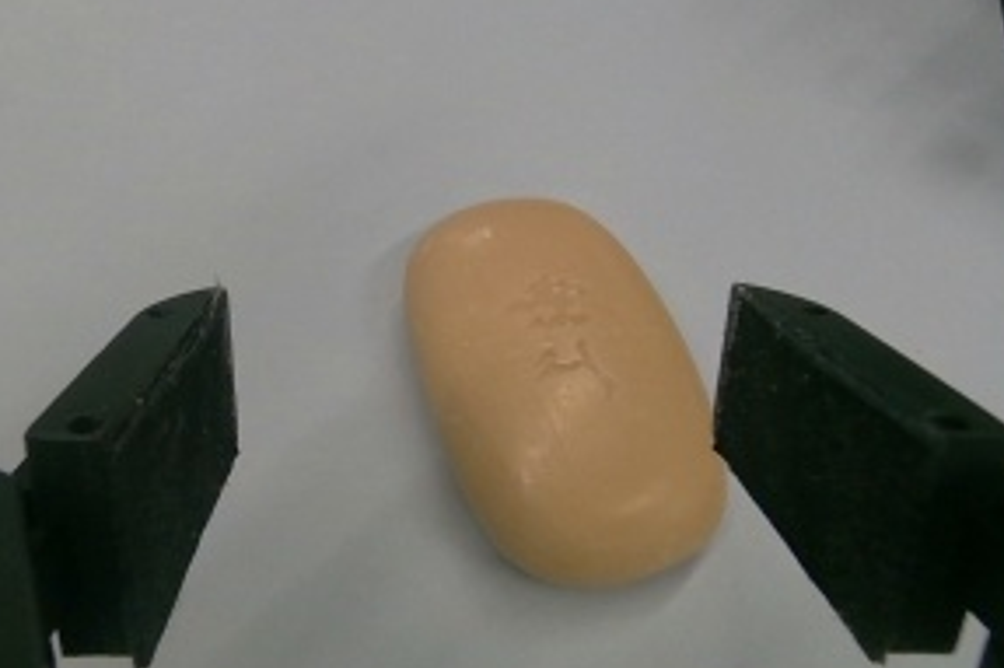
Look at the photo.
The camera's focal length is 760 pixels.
Operator: the soap bar, width
Answer in m.
Robot: It measures about 0.055 m.
Operator: How long is the soap bar in actual size (m)?
Robot: 0.089 m or so.
